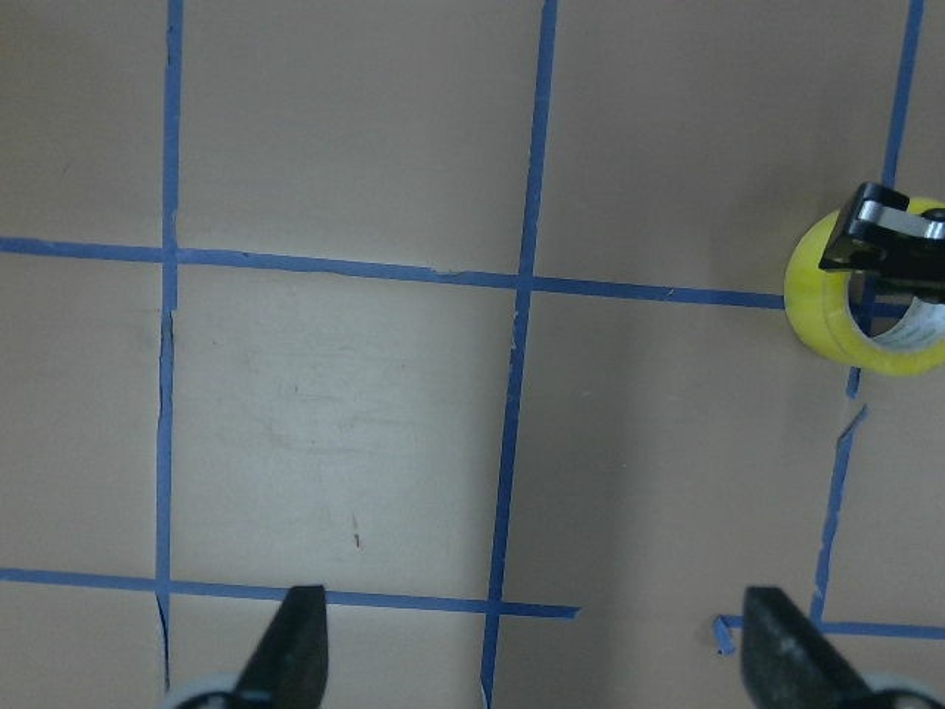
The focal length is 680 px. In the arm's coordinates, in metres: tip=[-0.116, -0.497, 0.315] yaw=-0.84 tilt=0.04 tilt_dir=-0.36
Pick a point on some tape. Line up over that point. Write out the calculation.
Tape: at (827, 302)
Spot straight below the gripper: (483, 395)
Gap right in the picture: about 0.214 m
Gap up in the picture: about 0.062 m
Picture right, in the arm's axes = (cos(yaw), sin(yaw)) = (cos(-0.84), sin(-0.84)) = (0.667, -0.745)
Picture up, in the arm's axes = (-sin(yaw), cos(yaw)) = (0.745, 0.667)
Move = gap right * picture right + gap up * picture up = 0.214 * (0.667, -0.745) + 0.062 * (0.745, 0.667) = (0.189, -0.118) m
Goal = tip + move = (-0.116, -0.497) + (0.189, -0.118) = (0.073, -0.615) m
Distance to move = sqrt(0.189^2 + (-0.118)^2) = 0.223 m
Lined up before the move (within 0.02 m)? 0.223 >= 0.02, so no
